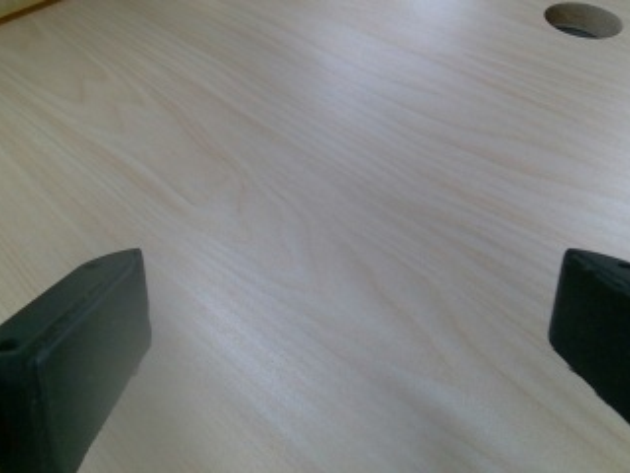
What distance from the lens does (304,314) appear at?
16.1 centimetres

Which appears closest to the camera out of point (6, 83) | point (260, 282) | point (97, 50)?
point (260, 282)

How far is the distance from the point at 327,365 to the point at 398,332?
0.095ft

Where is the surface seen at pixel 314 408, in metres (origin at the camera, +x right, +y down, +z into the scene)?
(0.000, 0.057, 0.141)

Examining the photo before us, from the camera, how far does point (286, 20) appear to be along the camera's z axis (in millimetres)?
294

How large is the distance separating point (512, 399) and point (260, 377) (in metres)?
0.085

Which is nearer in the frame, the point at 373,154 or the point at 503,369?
the point at 503,369

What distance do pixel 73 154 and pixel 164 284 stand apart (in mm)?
99

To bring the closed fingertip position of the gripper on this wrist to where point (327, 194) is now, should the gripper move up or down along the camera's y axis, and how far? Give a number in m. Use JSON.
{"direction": "up", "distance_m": 0.026}

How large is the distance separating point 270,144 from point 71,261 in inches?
4.16

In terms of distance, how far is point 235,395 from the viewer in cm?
14.4

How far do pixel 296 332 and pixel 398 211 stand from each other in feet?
0.237

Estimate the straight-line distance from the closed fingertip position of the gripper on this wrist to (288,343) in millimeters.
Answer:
56

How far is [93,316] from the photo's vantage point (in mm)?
68

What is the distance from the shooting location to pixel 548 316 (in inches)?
6.31

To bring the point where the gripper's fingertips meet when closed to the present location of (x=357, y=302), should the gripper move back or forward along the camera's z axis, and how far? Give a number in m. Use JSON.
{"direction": "forward", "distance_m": 0.052}

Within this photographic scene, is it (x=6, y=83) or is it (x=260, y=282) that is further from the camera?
(x=6, y=83)

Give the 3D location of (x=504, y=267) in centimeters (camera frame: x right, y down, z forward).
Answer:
(7.7, 1.2, 17.3)

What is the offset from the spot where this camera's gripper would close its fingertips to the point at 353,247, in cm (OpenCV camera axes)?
(0.8, -0.2, 6.7)

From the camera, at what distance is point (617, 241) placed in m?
0.181

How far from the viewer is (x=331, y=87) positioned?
24.6 centimetres

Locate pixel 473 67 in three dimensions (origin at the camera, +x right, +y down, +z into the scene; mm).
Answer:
(95, -101, 257)

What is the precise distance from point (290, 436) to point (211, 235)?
3.47 inches

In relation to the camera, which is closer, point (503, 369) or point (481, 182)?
point (503, 369)

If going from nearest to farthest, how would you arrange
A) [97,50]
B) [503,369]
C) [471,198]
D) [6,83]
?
[503,369], [471,198], [6,83], [97,50]

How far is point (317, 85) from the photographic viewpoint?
0.248 metres

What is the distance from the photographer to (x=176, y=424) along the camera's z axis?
0.138m
